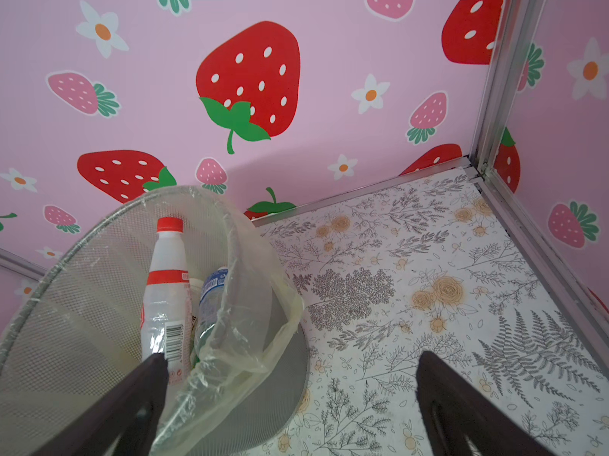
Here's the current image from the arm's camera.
range to the red-capped white bottle @ 166,284 (mm)	294
dist pixel 55,103 to the red-capped white bottle @ 166,284 (mm)	382
pixel 108,89 range from camera (mm)	400
pixel 38,49 camera depth (mm)	350
viewer distance to pixel 219,117 (mm)	453
depth to pixel 485,352 (mm)	364
